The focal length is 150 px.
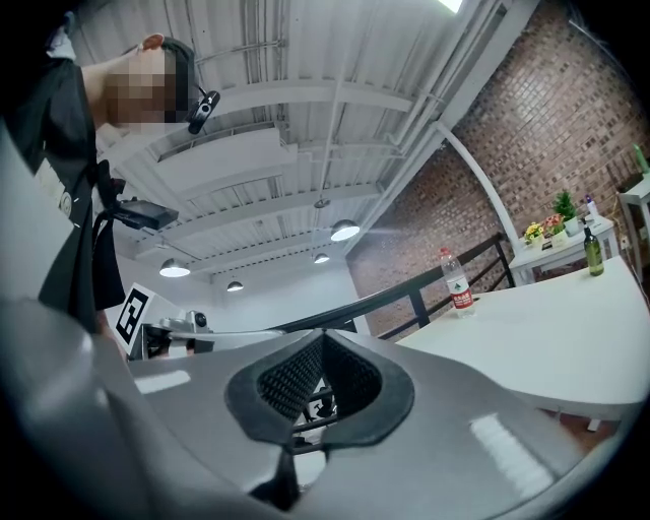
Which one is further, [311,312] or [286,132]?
[311,312]

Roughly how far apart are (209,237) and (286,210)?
6.635ft

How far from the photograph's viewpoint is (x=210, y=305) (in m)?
4.51

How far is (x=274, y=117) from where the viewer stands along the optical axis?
1.30 metres

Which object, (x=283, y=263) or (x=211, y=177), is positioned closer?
(x=211, y=177)

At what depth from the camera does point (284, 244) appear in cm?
426.2

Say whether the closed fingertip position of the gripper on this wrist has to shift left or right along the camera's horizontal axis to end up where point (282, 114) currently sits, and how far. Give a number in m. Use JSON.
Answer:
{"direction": "left", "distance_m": 0.484}

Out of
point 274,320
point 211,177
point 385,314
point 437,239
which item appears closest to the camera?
point 211,177

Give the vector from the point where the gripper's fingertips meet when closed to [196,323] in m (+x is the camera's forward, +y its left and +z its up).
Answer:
(0.049, 0.165, -0.036)

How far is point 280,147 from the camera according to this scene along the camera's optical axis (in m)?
1.38

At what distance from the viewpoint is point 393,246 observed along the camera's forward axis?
3192 millimetres

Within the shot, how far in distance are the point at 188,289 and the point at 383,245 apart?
5734 mm

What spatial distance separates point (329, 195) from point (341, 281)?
11.285 ft

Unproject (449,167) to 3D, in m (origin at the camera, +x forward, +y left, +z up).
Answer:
(1.534, -1.571, 1.149)

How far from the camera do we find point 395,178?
2363mm

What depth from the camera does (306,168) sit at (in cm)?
217.1

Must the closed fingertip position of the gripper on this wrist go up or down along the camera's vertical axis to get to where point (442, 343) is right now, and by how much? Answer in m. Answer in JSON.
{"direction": "down", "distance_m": 0.245}

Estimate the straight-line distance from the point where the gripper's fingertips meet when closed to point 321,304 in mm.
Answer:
5315

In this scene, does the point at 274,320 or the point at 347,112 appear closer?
the point at 347,112

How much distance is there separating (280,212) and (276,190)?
38.8 cm

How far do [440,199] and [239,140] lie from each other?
254.7 cm

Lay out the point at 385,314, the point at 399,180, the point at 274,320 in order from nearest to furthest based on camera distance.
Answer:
the point at 399,180 → the point at 385,314 → the point at 274,320

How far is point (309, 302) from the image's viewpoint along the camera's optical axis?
16.819 feet

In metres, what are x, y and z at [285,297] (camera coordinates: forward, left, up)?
(5.055, 1.437, -1.411)

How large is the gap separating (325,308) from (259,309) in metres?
2.25

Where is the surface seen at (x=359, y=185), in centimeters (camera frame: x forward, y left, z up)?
(291.8, -62.0, 141.4)

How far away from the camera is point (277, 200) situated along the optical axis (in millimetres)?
2568
